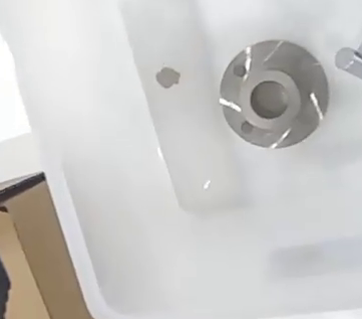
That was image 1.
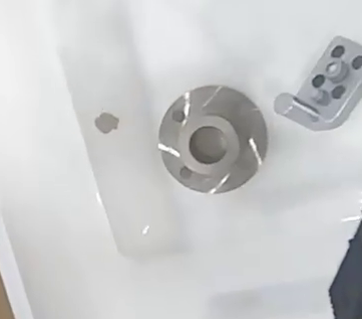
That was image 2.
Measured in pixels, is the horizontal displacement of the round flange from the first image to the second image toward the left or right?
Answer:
Left
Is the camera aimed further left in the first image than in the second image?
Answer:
Yes
